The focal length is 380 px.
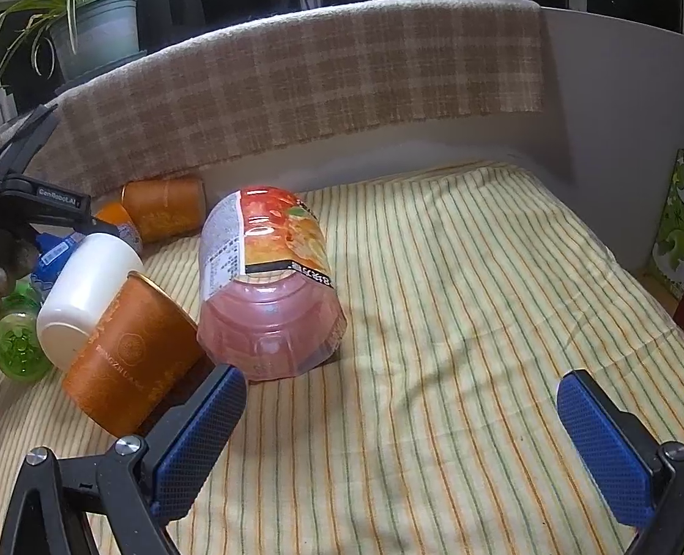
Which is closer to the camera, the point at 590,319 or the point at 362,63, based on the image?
the point at 590,319

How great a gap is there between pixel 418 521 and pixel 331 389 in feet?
0.296

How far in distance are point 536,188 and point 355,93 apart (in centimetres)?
20.7

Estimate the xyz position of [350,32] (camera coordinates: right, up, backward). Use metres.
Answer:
(0.000, 0.230, -0.302)

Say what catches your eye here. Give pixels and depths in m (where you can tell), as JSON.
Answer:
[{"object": "red cup", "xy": [132, 354], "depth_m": 0.183}, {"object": "potted plant", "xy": [90, 22]}, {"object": "striped cloth", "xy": [457, 322], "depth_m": 0.224}]

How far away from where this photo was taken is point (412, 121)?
367 mm

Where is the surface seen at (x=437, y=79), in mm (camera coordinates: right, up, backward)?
(92, 201, -334)

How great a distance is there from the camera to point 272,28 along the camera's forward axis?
295 millimetres

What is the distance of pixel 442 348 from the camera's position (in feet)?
0.690

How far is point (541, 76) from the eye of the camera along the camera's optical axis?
32.1 cm

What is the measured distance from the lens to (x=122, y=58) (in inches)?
15.10

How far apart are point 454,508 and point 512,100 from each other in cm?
38.0

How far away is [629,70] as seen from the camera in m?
0.322

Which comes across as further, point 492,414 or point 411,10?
point 411,10

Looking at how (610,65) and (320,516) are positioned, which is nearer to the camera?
(320,516)

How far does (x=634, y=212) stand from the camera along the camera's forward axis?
0.468 metres

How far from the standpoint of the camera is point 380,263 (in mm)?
287

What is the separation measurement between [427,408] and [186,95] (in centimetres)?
34.9
